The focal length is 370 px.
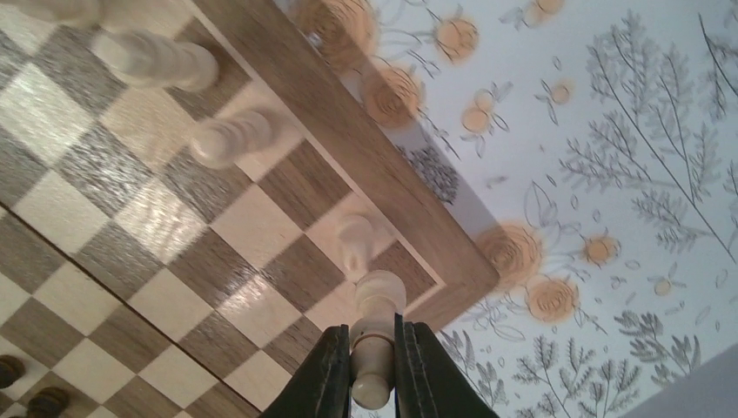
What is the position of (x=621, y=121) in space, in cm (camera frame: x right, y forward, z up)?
(12.6, 18.5, 4.5)

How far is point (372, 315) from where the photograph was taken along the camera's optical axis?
0.097 metres

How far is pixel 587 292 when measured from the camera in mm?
214

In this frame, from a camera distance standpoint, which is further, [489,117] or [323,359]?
[489,117]

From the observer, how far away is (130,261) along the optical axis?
0.171 m

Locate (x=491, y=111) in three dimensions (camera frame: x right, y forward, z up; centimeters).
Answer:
(5.9, 18.2, 4.9)

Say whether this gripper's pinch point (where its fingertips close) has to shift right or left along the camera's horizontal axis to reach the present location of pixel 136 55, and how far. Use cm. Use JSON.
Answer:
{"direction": "left", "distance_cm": 6.4}

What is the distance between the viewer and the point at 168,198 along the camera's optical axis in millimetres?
163

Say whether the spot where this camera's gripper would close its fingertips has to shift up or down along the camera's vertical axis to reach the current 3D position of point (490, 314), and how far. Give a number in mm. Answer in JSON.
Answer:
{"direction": "down", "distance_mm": 25}

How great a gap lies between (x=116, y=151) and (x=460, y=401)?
16.6 cm

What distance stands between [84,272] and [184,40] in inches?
4.54

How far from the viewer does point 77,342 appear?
0.600 ft

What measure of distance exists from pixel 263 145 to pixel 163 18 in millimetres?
60

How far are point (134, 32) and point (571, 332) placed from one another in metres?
0.252

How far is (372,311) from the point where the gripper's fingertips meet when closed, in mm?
9

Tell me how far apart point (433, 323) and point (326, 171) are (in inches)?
3.66

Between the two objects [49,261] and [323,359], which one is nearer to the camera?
[323,359]

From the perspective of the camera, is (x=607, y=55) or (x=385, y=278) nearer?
(x=385, y=278)

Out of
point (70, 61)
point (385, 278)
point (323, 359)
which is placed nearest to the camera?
point (323, 359)

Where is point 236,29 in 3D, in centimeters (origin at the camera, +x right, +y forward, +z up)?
(-5.2, 14.4, 7.1)

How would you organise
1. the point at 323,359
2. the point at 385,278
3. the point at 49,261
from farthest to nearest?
the point at 49,261
the point at 385,278
the point at 323,359

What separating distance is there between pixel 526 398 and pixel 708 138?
17.9cm

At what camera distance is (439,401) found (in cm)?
5.8

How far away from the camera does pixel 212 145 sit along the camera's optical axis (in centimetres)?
11.1

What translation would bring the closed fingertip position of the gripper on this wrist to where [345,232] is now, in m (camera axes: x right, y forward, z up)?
(-0.013, 0.074, 0.025)

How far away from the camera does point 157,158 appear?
0.158 metres

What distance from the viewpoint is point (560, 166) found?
191 mm
